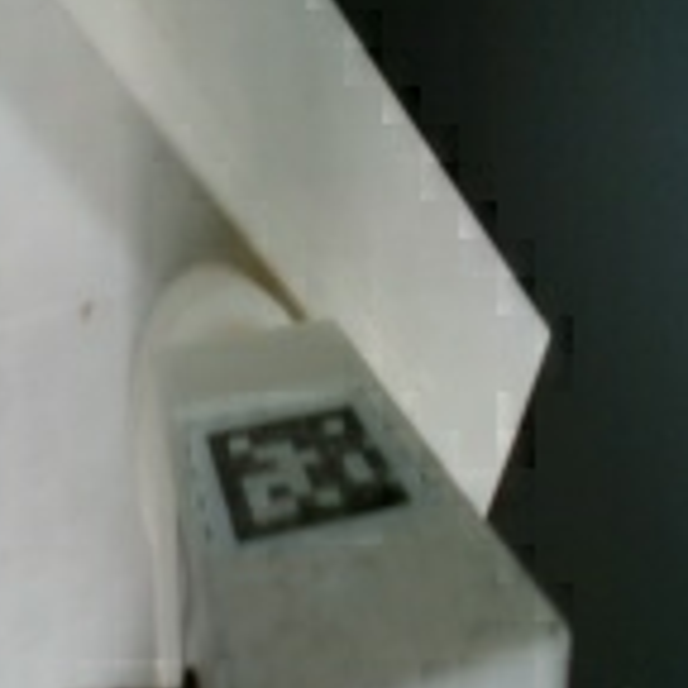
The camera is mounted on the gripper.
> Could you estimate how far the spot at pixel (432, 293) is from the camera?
13.7 cm, roughly.
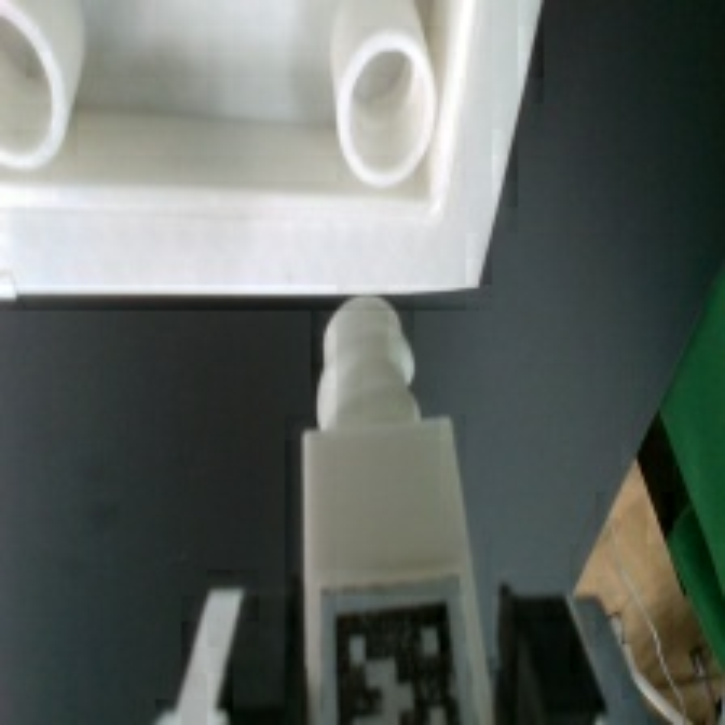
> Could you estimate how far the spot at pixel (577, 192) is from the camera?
23.0 cm, roughly.
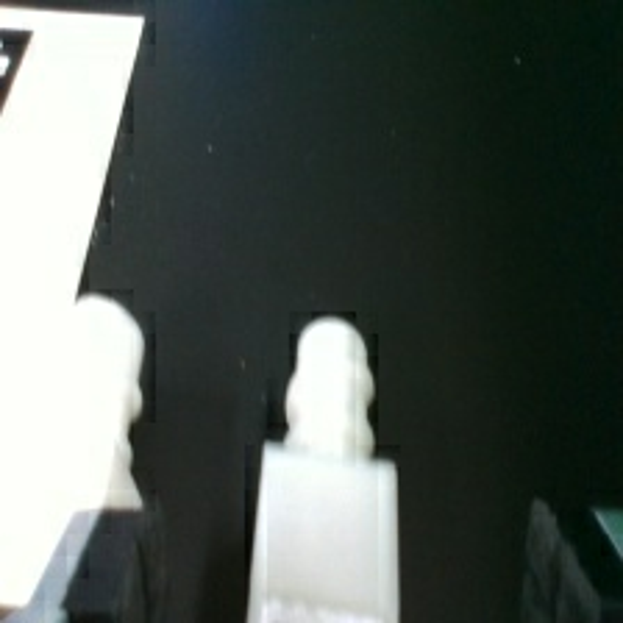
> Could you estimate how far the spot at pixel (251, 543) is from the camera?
12.1 cm, roughly.
